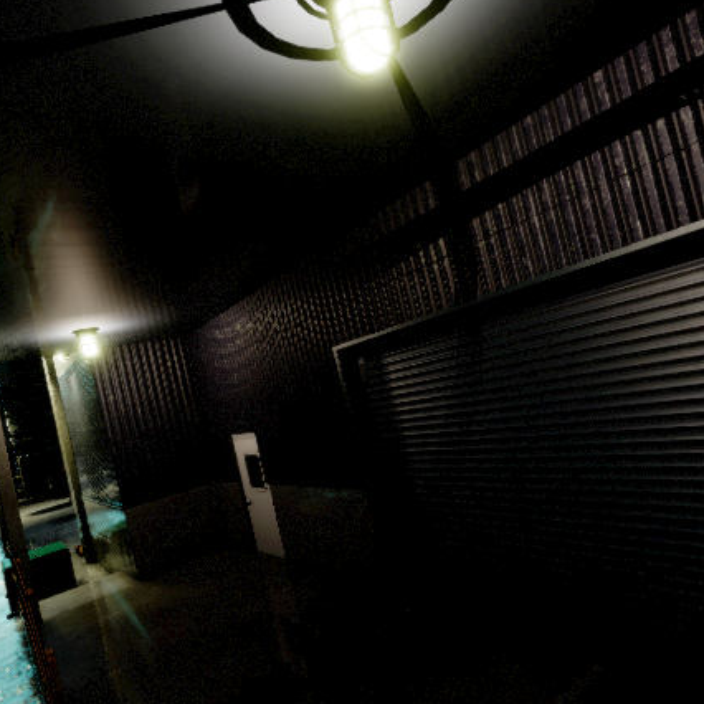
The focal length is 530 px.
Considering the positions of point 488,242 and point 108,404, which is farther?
point 108,404

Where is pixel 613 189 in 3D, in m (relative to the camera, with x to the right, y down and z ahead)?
(2.03, -1.25, 4.01)

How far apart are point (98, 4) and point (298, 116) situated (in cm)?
151

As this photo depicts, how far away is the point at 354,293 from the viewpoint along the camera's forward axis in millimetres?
6889

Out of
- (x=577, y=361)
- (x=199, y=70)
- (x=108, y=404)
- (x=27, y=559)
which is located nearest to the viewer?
(x=199, y=70)

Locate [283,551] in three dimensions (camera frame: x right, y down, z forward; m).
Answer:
(-1.29, 3.82, 10.12)

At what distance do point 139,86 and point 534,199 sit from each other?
3.18 metres

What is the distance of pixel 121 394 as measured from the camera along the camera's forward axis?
37.5 feet

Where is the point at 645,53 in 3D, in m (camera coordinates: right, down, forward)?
(2.09, -2.11, 3.70)

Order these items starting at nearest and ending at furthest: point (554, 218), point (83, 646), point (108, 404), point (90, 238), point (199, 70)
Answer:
point (199, 70) → point (554, 218) → point (90, 238) → point (83, 646) → point (108, 404)

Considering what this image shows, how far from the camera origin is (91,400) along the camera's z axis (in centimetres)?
1191

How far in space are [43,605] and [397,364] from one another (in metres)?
9.43

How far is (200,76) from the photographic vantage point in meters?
3.07

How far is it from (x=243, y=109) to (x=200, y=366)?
8.95 meters

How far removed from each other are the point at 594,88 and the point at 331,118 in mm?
2047

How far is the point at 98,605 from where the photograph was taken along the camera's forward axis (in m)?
10.1

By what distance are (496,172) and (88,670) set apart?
813 centimetres

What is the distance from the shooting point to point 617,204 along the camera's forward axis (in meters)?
4.01

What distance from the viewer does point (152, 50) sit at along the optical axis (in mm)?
2773

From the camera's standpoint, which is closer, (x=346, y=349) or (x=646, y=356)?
(x=646, y=356)

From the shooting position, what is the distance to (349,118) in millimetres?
3896

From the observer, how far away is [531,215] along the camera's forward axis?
4625 millimetres

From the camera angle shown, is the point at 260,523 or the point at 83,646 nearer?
the point at 83,646
